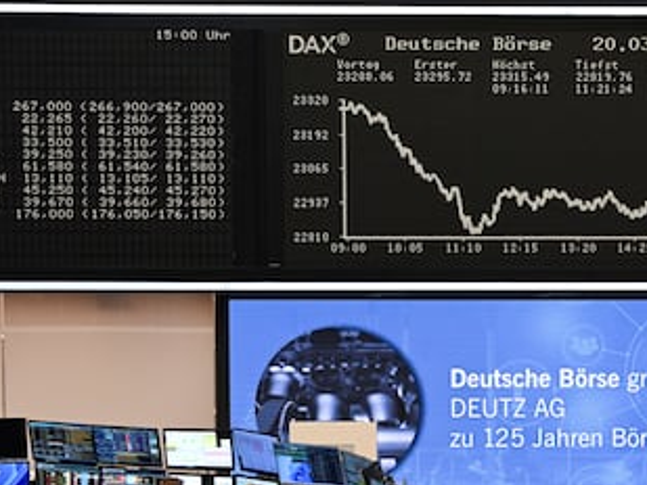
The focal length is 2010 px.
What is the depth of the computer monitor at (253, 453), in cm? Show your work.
Endpoints: (253, 431), (253, 474)
Actual size ≈ 25.2 cm
Size in the image = 474 − 431 = 43 px
Distance from the camera = focal length × actual size ÷ size in the image = 2010 × 25.2 ÷ 43 = 1178.0 cm
